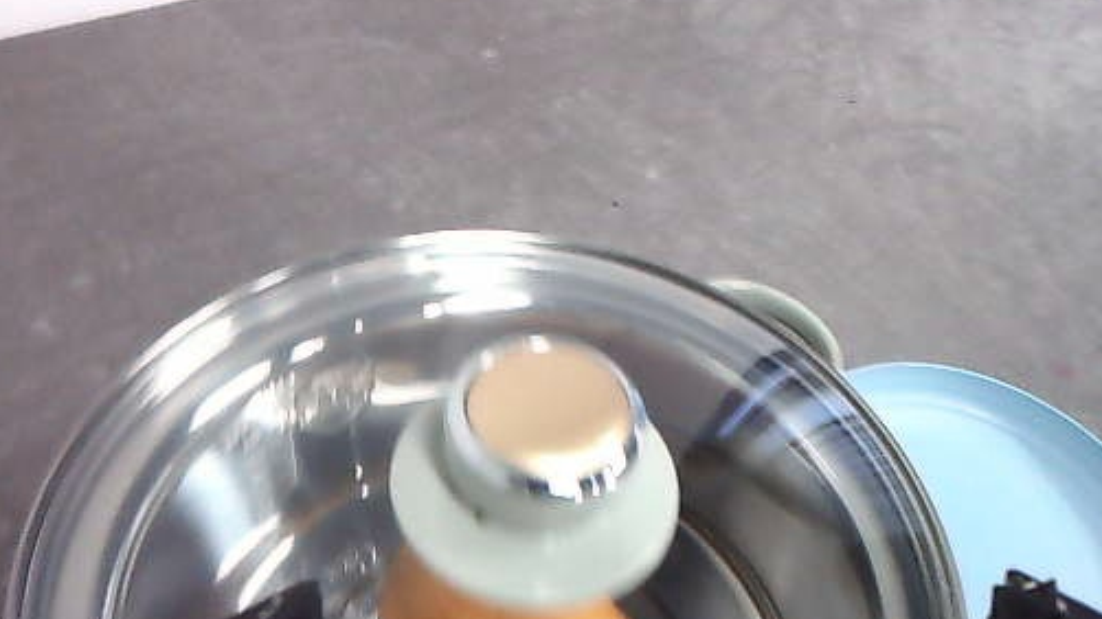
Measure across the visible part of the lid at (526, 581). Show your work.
Physical span ≈ 24.4 cm
Edge pixels: (14, 578), (956, 585)
Span in pixels = √((956 − 14)² + (585 − 578)²) = 942 px
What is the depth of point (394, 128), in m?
0.60
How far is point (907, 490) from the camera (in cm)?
30.8
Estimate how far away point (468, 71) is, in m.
0.66
